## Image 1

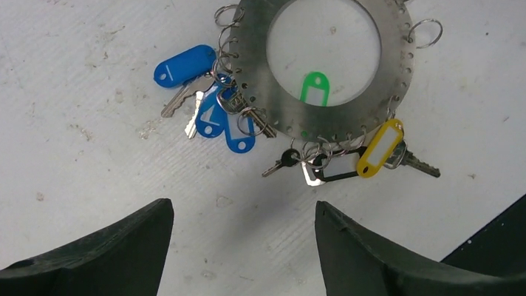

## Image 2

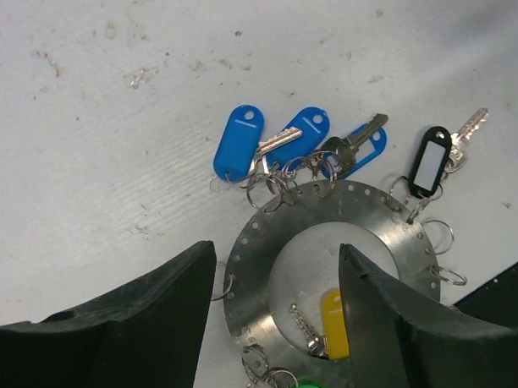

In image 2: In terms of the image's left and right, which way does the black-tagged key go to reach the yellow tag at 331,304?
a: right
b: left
b
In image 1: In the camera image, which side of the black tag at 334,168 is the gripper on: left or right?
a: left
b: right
a
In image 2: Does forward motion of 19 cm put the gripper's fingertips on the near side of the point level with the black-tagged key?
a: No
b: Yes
a
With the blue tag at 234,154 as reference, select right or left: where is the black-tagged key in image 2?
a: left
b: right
b
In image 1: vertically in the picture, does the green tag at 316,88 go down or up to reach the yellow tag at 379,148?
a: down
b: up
a
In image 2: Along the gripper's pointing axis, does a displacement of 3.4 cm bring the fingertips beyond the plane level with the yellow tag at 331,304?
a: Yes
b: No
a
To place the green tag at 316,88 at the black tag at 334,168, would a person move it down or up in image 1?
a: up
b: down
b
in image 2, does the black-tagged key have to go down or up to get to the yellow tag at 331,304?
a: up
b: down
b
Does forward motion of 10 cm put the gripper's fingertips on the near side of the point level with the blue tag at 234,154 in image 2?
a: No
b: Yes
a
